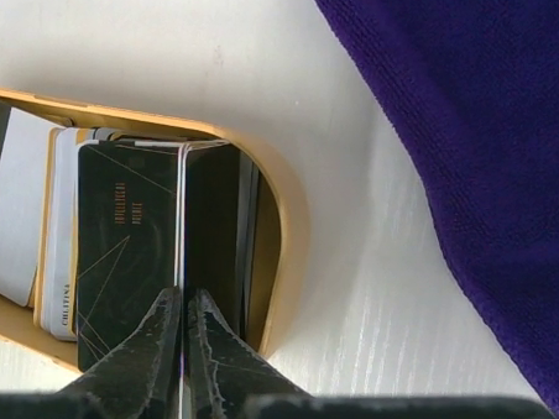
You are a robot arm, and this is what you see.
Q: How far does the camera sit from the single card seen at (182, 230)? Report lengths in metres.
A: 0.158 m
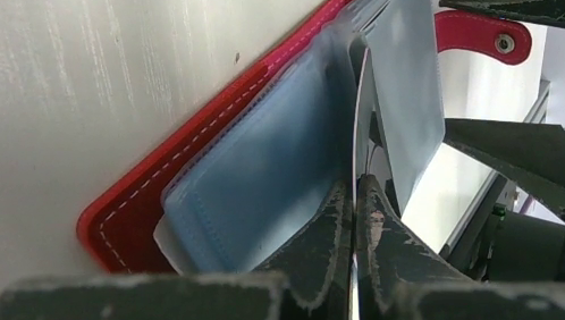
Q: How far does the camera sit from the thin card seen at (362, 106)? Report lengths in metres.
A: 0.144 m
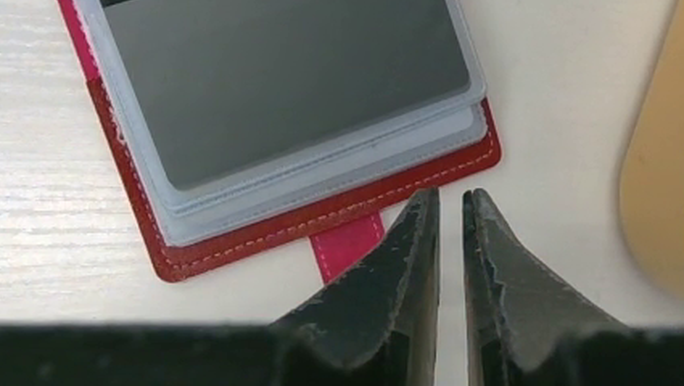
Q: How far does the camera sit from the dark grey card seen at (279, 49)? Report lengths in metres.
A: 0.185 m
